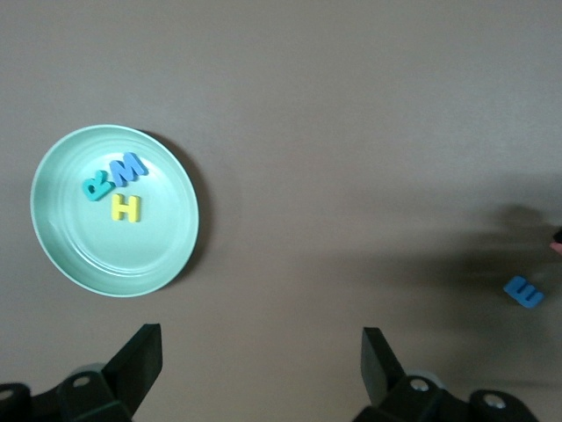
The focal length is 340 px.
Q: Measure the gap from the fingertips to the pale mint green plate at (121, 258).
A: 31.5 centimeters.
